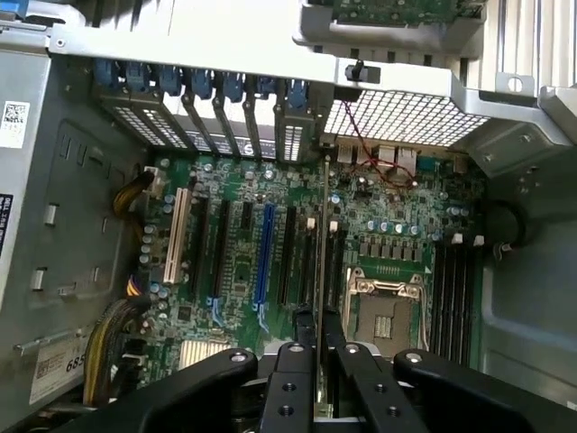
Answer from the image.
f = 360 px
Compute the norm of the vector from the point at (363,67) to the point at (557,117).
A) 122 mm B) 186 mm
A) 122 mm
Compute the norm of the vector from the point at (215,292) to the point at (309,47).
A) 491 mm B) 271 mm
B) 271 mm
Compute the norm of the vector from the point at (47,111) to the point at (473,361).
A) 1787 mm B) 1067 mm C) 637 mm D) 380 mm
D) 380 mm
